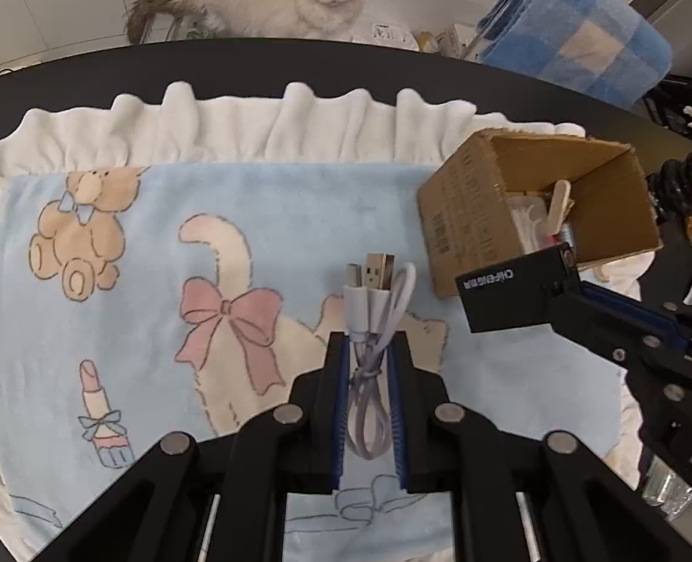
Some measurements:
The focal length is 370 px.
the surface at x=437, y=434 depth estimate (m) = 0.077
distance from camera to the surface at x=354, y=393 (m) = 0.117
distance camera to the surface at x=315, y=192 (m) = 0.329
